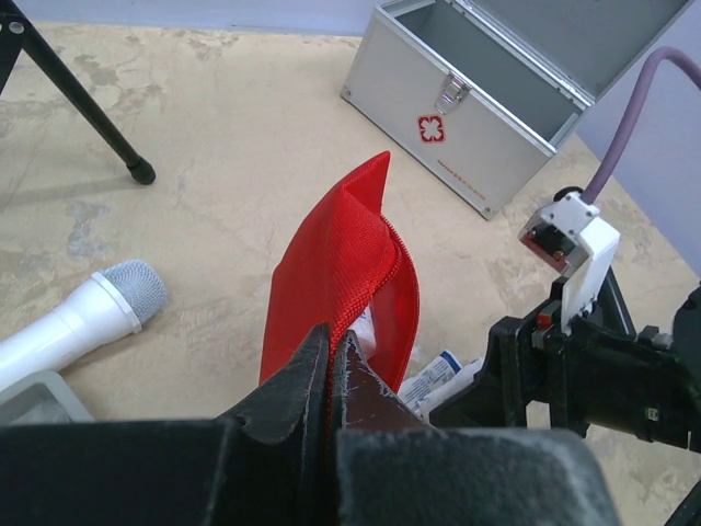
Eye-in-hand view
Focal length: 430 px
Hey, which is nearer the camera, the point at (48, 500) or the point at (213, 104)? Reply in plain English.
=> The point at (48, 500) is in front.
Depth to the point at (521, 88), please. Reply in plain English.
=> Estimated at 561 mm.
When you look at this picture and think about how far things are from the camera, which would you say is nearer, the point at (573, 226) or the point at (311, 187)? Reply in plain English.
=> The point at (573, 226) sits closer.
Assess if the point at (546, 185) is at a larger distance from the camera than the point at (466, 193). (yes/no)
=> Yes.
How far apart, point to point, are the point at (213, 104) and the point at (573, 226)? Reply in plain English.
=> approx 388 mm
